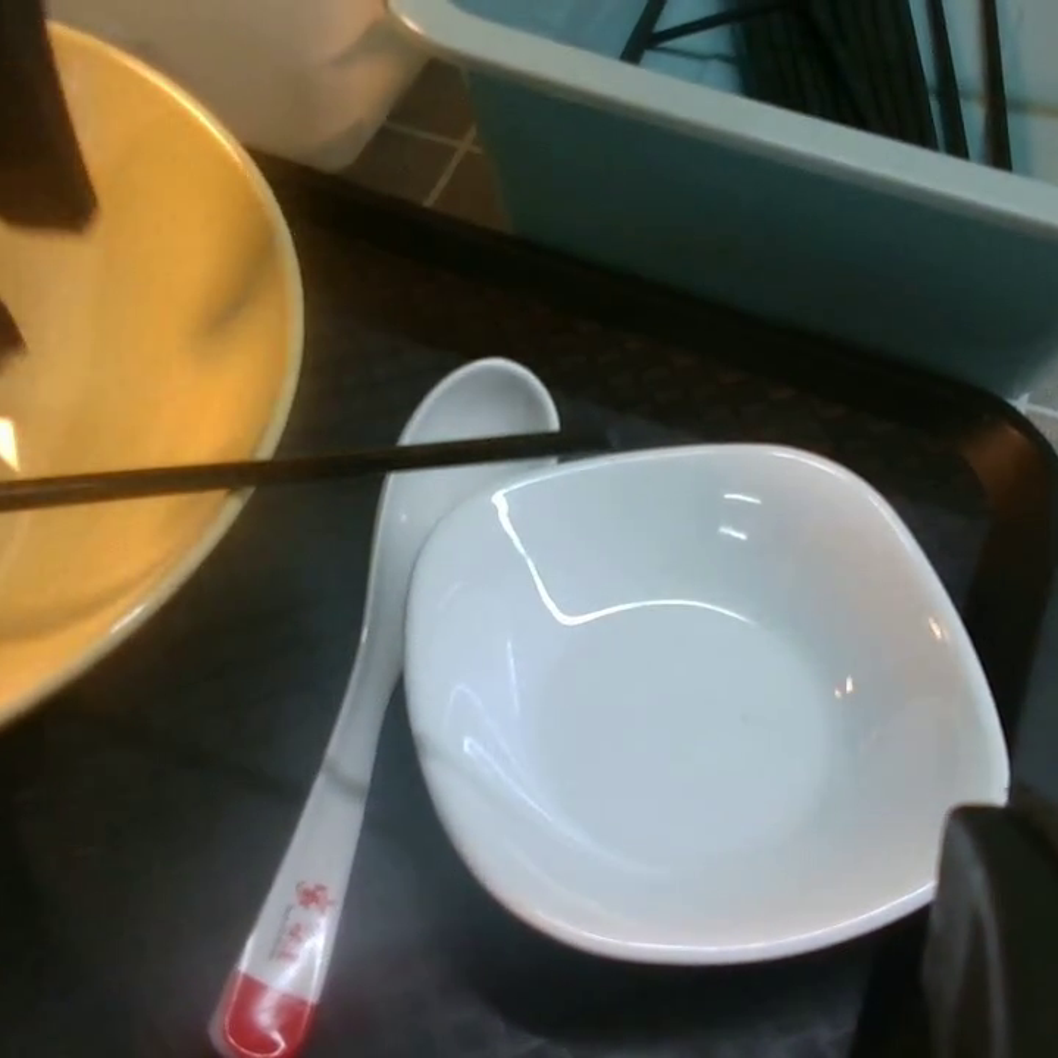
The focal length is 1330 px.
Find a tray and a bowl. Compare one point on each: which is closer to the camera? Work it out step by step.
Tray: at (0, 913), depth ≈ 28.6 cm
Bowl: at (706, 725), depth ≈ 31.5 cm
Compare the depths: 28.6 < 31.5
Closer to the camera: tray
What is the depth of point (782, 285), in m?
0.375
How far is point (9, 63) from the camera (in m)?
0.252
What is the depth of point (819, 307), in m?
0.378
